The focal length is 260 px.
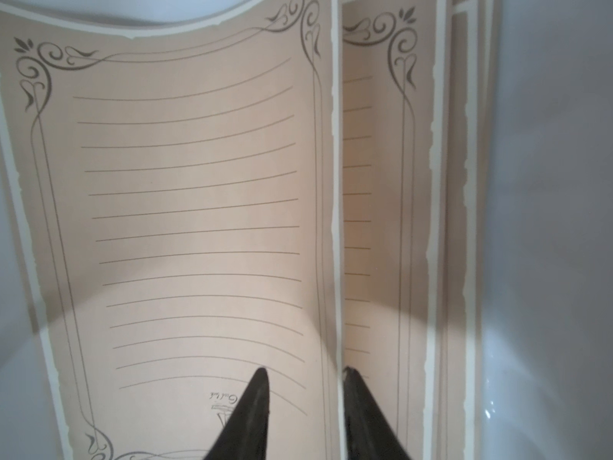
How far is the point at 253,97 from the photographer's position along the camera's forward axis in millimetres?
124

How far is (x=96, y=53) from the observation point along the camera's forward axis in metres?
0.122

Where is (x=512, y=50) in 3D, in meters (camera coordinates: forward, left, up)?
(0.093, -0.073, 0.059)

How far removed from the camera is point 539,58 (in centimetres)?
8.6

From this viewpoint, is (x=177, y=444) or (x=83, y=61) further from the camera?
(x=177, y=444)

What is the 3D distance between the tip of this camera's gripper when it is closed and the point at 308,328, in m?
0.032

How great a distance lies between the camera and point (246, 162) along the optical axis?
12.8 centimetres

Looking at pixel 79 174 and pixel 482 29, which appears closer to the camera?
pixel 482 29

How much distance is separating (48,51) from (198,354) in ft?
0.512

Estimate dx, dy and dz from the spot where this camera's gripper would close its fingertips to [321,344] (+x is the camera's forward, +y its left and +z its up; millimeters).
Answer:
(29, -7, 0)

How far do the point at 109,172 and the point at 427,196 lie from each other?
15.2 centimetres

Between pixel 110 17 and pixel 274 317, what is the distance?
17.3 centimetres

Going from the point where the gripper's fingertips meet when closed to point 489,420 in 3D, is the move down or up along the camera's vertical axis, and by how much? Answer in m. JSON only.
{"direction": "down", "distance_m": 0.023}

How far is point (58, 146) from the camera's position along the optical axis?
0.410 ft

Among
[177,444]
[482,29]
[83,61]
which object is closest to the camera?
[482,29]

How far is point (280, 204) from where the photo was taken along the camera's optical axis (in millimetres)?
126

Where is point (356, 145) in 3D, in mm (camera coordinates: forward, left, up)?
(117, -22, 36)

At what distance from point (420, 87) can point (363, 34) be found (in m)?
0.033

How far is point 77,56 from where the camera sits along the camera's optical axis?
0.399ft

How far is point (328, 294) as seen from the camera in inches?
4.77

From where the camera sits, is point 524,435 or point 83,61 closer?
point 524,435

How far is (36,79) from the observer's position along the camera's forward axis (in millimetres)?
120

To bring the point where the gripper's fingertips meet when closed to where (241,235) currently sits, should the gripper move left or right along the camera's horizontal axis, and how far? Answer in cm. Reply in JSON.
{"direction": "left", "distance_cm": 3.3}

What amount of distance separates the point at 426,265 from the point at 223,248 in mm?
98

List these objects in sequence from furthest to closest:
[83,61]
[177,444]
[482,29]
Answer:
[177,444]
[83,61]
[482,29]

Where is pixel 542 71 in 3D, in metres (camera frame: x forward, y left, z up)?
(0.085, -0.077, 0.048)

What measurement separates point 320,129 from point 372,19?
4.7 centimetres
